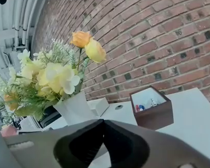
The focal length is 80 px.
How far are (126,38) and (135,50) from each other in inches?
3.80

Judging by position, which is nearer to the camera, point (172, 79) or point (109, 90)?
point (172, 79)

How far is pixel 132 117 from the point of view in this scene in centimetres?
38.1

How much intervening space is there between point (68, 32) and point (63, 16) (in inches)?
8.90

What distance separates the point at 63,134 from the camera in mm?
63

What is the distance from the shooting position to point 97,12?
45.7 centimetres

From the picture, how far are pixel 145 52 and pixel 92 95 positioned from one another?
611 mm

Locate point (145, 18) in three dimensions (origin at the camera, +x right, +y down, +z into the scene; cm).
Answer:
(23.5, -36.9, 33.9)

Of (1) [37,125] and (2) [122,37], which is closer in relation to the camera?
(2) [122,37]

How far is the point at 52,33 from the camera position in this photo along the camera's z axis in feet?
2.759

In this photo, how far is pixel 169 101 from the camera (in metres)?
0.209

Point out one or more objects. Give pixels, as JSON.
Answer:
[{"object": "flowers", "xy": [52, 78]}]

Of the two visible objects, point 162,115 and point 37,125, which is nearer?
point 162,115

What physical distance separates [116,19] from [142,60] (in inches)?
12.67

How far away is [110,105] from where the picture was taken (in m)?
0.633

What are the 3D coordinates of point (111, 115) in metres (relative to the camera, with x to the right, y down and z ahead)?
(0.043, 0.205, 0.486)

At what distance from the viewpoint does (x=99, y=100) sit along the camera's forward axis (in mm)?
608

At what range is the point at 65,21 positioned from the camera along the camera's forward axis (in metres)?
0.646
